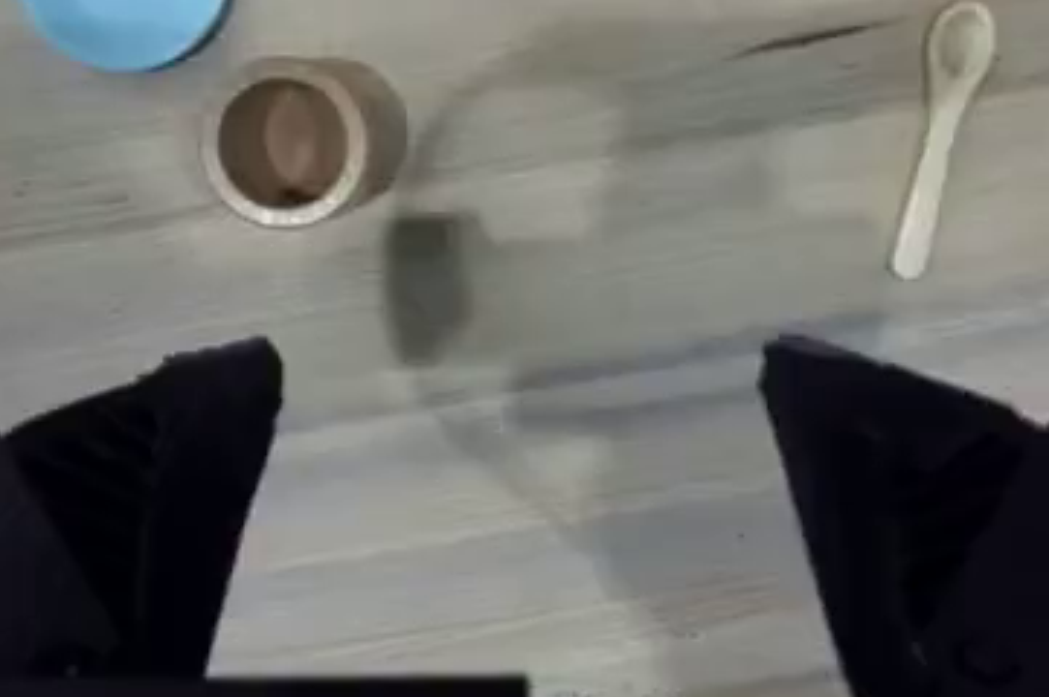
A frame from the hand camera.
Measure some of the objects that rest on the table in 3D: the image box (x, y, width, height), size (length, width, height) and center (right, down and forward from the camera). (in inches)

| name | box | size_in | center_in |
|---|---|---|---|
| wooden cup | [201, 58, 206, 171] | [2.5, 2.2, 2.3] | [-3.0, -2.9, 15.1] |

